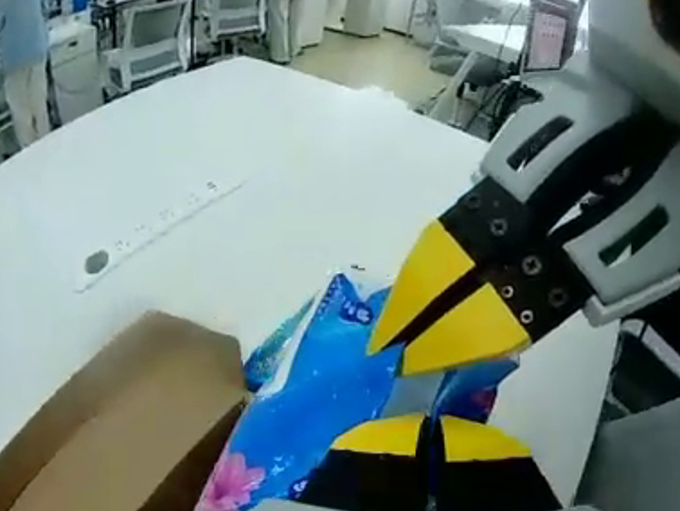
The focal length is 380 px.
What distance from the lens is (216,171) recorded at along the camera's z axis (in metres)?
0.59

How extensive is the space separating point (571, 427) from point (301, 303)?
315mm

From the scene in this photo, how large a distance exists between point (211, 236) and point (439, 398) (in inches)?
16.83

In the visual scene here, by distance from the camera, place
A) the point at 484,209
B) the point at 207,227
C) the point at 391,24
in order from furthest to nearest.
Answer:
the point at 391,24 → the point at 207,227 → the point at 484,209

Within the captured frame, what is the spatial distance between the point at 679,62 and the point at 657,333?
758mm

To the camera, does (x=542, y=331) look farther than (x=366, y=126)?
No

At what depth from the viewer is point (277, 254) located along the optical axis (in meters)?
0.47

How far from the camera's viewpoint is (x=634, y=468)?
0.23 metres

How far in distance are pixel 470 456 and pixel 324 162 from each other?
582 mm

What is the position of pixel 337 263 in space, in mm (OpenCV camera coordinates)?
(-3, 10, 462)

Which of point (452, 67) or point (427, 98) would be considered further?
point (427, 98)

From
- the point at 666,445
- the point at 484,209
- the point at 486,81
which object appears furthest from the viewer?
the point at 486,81

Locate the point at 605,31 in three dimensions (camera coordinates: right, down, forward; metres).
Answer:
(0.075, -0.068, 0.077)

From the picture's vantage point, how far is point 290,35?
314.2cm

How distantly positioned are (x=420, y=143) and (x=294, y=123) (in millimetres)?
255

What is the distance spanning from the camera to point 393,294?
119mm

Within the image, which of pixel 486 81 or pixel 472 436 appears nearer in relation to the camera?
pixel 472 436

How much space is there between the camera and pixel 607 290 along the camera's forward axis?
8.3 cm

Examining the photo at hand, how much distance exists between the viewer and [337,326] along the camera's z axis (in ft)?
0.46

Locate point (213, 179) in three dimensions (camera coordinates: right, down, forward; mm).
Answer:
(-208, -117, 577)

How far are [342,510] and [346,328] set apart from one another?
80mm

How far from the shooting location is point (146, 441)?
0.23 m

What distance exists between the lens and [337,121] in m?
0.74
